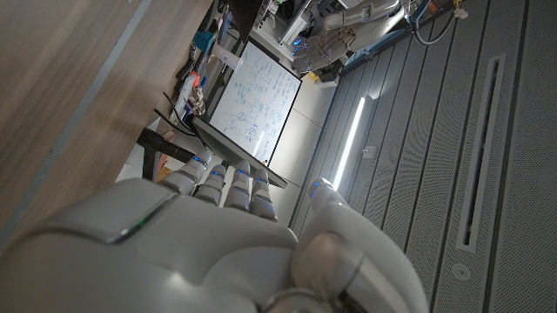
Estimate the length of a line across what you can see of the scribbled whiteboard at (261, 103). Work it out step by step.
Real span ≈ 76.6 cm
Endpoints: (226, 87), (287, 116)
Span in the image = √((287 - 226)² + (116 - 87)²) = 68 px
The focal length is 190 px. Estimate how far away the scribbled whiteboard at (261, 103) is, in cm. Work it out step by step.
Depth = focal length · real span / span in the image = 190 · 76.6 / 68 = 214.0 cm
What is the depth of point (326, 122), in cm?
295.9
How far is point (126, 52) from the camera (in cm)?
26.9
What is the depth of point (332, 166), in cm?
238.7
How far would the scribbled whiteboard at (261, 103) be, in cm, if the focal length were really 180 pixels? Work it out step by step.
Depth = focal length · real span / span in the image = 180 · 76.6 / 68 = 202.8 cm
